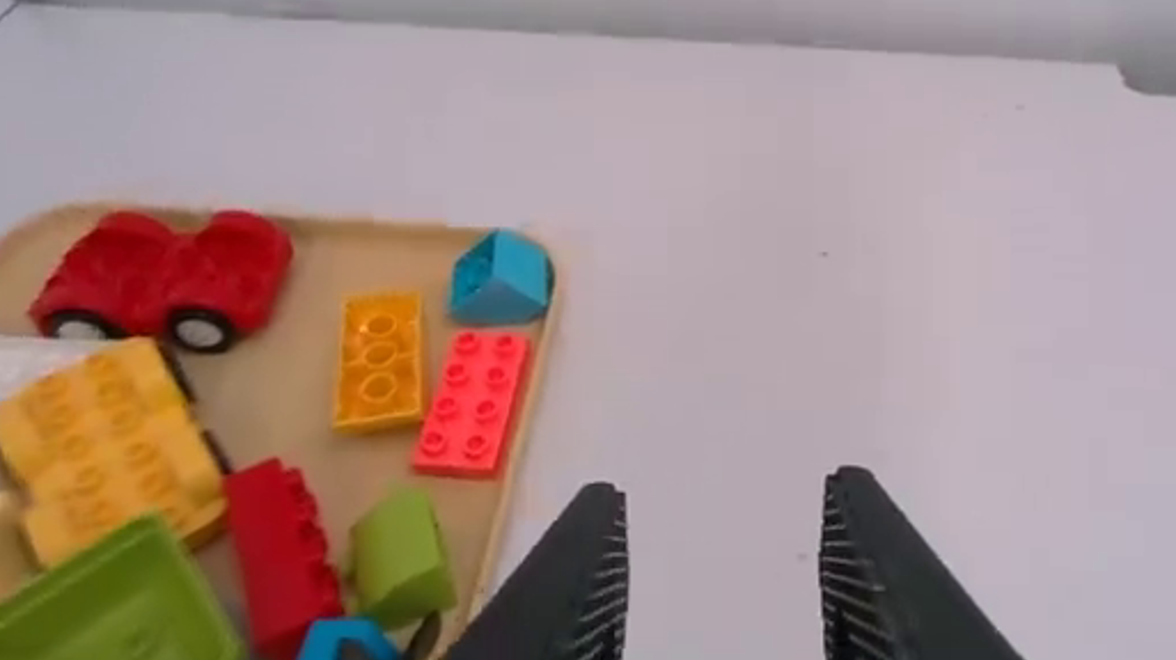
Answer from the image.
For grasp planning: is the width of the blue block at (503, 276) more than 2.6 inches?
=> No.
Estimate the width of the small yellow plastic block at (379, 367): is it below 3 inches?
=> Yes.
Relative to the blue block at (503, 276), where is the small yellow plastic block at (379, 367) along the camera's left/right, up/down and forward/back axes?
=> Left by 1.7 inches, down by 1.3 inches, back by 1.1 inches.
